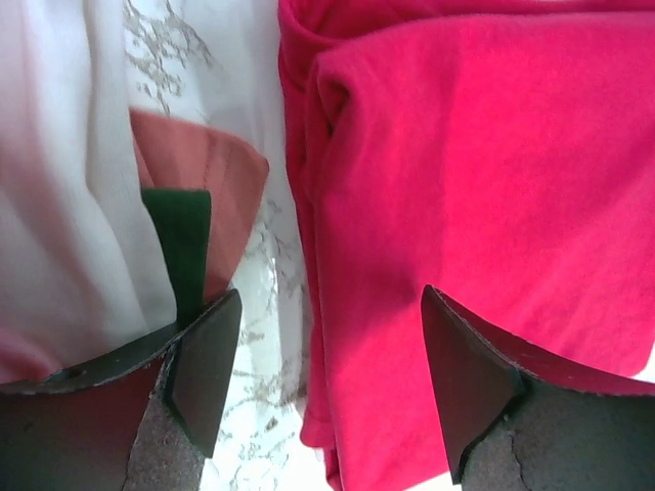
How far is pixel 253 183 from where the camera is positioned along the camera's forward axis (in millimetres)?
137

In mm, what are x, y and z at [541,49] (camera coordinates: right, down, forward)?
(73, -69, 139)

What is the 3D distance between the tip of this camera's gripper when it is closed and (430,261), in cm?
4.2

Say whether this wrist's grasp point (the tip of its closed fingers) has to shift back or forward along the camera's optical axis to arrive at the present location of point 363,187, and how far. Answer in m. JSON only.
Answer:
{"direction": "back", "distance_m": 0.023}

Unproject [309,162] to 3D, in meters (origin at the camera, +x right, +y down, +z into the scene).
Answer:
(-0.007, -0.026, 0.121)

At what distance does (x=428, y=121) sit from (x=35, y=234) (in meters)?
0.112

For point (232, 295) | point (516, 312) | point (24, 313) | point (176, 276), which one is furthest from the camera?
point (516, 312)

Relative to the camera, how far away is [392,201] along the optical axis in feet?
0.445

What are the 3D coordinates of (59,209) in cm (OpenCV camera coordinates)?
(-4.9, -0.7, 7.1)

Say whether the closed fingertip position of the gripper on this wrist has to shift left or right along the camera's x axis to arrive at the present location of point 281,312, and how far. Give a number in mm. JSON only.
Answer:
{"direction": "left", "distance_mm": 20}

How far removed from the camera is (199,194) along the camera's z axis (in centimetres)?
10.7

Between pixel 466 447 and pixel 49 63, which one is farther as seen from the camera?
pixel 466 447

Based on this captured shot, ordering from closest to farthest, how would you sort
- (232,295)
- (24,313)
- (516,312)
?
(24,313) → (232,295) → (516,312)

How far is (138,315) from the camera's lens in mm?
96

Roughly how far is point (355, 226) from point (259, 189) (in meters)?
0.037

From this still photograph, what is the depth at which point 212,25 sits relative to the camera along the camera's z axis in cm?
11.5

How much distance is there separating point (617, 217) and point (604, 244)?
0.014 metres

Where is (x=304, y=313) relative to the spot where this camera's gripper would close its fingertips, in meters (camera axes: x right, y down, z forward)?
(-0.011, 0.009, 0.021)

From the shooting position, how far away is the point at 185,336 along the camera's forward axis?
0.315ft

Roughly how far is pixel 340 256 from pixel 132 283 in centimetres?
6.2

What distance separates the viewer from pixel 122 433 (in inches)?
2.60

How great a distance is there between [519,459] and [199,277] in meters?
0.092

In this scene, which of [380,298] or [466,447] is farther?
[380,298]

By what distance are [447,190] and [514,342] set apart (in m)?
0.071

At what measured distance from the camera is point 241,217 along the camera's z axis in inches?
5.49

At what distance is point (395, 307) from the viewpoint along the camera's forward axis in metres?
0.153

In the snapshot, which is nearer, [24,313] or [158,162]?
[24,313]
